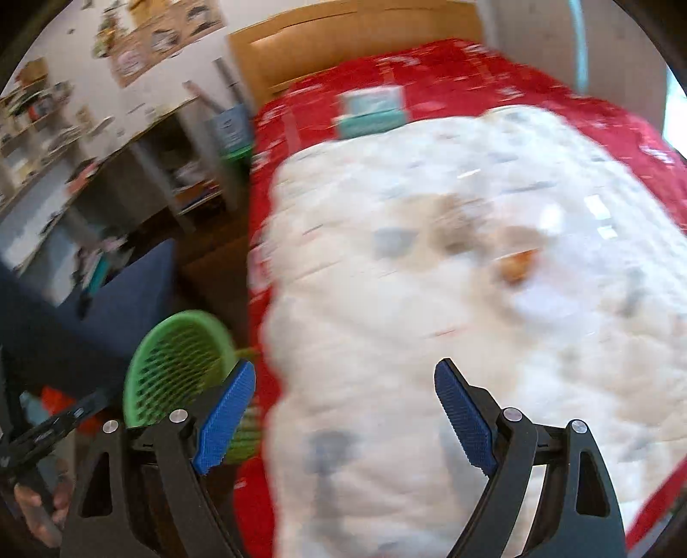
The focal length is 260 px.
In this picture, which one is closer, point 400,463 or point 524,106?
point 400,463

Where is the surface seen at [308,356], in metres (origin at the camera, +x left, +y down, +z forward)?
(0.028, 0.052, 0.209)

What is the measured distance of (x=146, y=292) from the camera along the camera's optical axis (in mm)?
523

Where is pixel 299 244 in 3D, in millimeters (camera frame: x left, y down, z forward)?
(48, -53, 291)

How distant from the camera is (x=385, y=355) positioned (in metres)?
0.190

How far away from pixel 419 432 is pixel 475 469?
4.9 centimetres

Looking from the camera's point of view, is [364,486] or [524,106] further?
[524,106]

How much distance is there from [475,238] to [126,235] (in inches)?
95.24

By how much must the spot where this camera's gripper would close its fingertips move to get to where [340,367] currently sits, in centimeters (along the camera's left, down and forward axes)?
(0.3, 2.1, 6.5)

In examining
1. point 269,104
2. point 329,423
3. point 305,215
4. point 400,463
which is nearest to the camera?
point 400,463

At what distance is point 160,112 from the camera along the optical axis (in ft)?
3.833

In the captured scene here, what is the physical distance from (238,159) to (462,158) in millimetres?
1558

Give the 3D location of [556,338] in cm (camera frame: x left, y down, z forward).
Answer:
(-17.7, 3.8, 16.3)

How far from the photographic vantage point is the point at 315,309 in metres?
0.231

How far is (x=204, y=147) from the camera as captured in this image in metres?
1.195

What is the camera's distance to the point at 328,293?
0.769ft

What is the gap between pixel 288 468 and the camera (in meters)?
0.177

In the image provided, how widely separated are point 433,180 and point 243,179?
1618 millimetres

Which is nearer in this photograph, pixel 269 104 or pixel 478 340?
pixel 478 340

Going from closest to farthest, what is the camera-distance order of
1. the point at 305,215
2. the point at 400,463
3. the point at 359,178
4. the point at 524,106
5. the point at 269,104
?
1. the point at 400,463
2. the point at 305,215
3. the point at 359,178
4. the point at 524,106
5. the point at 269,104

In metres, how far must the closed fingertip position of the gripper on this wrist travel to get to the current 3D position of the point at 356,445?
0.078

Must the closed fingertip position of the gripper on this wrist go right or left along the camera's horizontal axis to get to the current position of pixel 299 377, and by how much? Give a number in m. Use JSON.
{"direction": "left", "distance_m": 0.037}

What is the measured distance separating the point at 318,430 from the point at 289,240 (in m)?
0.218

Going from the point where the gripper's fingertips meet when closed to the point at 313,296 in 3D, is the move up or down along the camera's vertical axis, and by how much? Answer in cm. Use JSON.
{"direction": "up", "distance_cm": 3.2}

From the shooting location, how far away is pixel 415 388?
0.560 ft

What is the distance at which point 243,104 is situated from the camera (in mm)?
1291

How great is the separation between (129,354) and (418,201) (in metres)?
0.564
